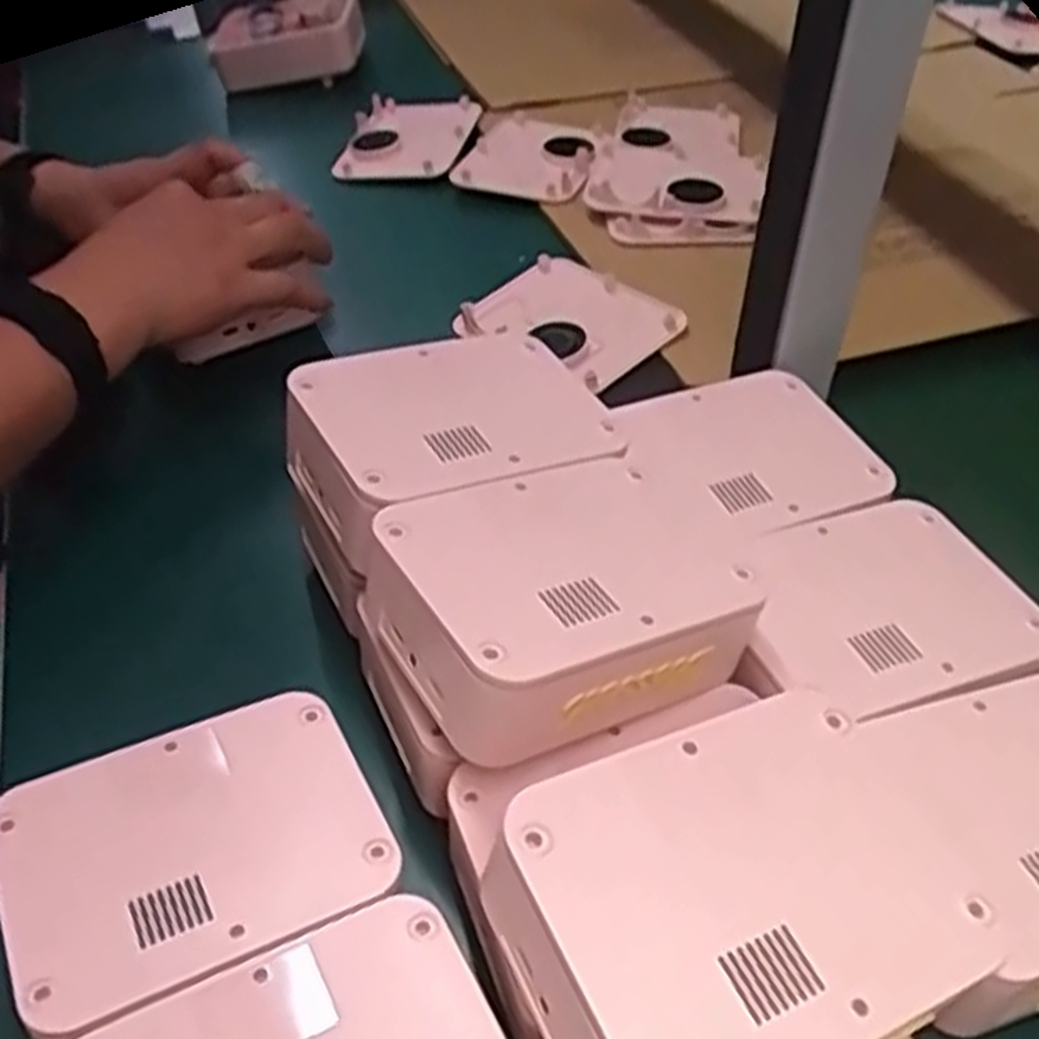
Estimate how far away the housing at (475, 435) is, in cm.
46.0
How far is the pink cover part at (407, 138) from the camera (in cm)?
85.1
